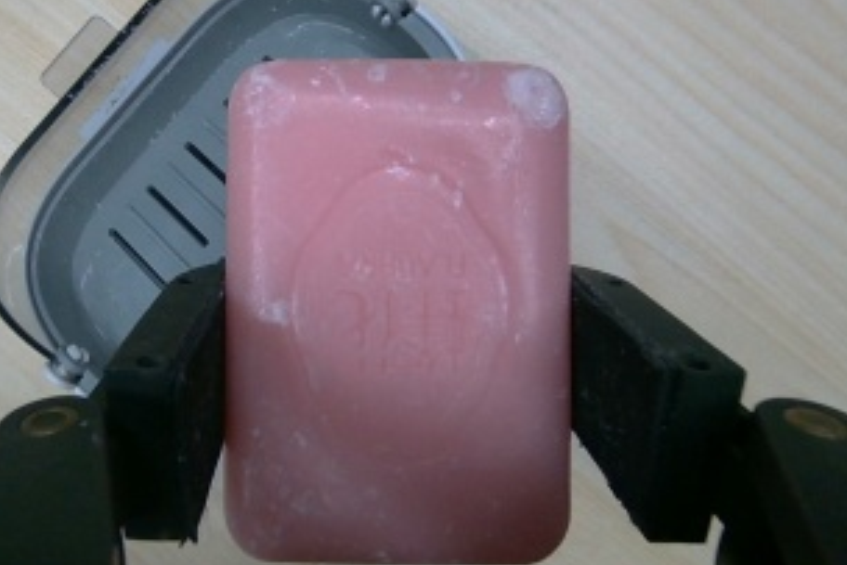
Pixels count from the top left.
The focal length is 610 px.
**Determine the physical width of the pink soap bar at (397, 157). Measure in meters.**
Around 0.047 meters.

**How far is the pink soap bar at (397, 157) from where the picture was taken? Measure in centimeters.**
Around 8.1 centimeters.

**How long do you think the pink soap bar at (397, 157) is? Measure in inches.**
Around 2.7 inches.

